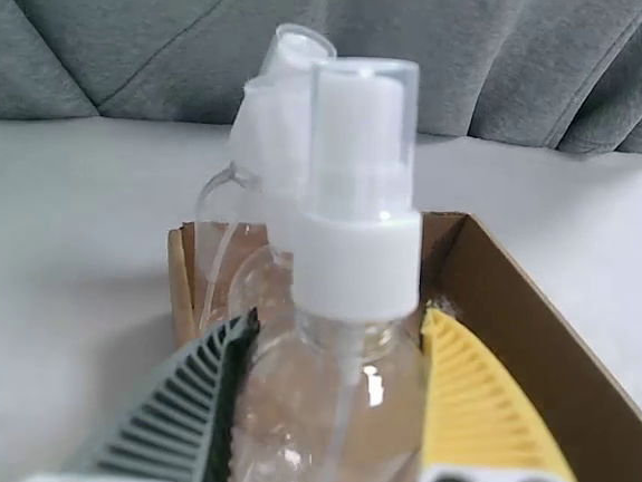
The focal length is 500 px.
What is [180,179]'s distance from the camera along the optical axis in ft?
1.210

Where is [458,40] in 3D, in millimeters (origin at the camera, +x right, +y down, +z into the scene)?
(95, -138, 348)

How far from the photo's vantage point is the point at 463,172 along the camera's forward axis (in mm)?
418

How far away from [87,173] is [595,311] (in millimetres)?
350

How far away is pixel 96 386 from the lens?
0.772 feet

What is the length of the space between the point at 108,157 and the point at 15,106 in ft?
0.229

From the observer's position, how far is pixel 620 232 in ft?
1.272

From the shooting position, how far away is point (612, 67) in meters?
0.392

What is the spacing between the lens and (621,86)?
0.406 m

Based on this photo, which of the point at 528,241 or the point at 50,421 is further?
the point at 528,241

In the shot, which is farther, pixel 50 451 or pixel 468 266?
pixel 468 266

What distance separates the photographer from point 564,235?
37.0cm

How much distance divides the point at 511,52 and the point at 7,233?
357 mm

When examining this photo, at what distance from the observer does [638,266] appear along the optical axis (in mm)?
358

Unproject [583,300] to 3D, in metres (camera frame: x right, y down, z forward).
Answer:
(0.164, 0.037, 0.319)

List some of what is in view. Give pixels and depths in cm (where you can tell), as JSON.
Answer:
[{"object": "clear bottle", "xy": [351, 411]}, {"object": "cardboard box", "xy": [507, 299], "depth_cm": 27.0}]

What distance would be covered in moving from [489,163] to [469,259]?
0.166 meters

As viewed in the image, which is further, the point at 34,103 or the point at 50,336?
the point at 34,103
